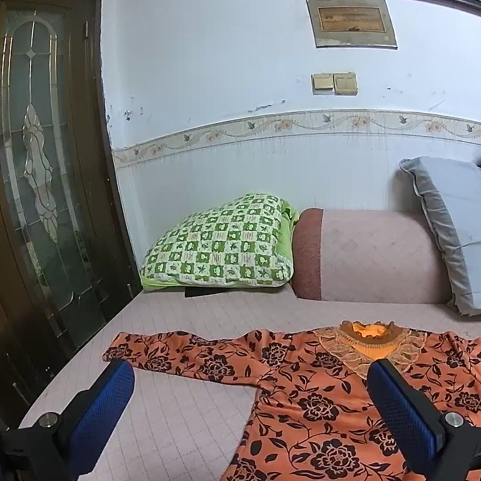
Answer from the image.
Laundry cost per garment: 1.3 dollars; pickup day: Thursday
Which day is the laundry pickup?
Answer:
The laundry pickup is on Thursday.
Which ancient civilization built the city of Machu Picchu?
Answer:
Machu Picchu was built by the Inca.
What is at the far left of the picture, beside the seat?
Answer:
It is a dark-framed door with decorative glass.
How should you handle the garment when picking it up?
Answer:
Grip the fabric gently and lift it slowly so the decorated neckline doesn't snag or stretch.
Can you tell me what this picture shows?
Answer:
An orange top with dark flowers is spread out on a quilted seat, with cushions along the wall behind it and a dark door with glass panels on the left.
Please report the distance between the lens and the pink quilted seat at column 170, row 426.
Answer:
0.440 m
